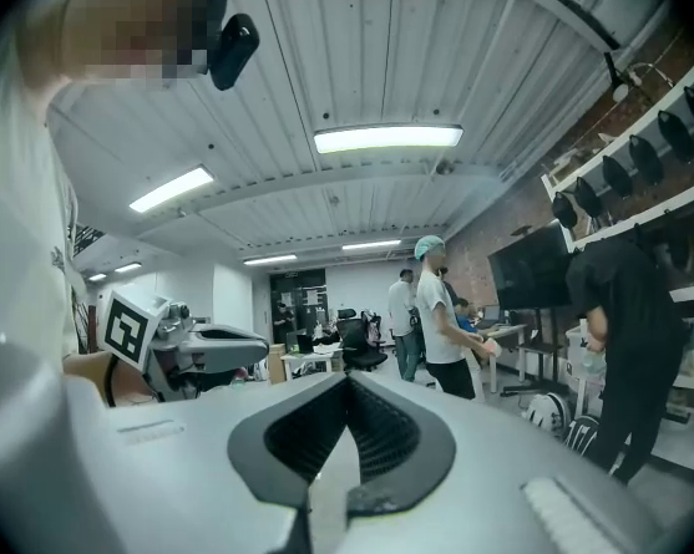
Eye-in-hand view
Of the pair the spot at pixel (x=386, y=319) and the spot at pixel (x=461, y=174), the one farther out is the spot at pixel (x=386, y=319).
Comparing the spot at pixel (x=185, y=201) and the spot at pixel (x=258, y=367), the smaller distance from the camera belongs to the spot at pixel (x=185, y=201).
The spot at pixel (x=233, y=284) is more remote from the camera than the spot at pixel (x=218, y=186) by 6.3 ft.
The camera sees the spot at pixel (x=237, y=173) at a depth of 6.0 ft.
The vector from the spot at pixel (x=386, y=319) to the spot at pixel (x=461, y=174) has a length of 11.8 ft.
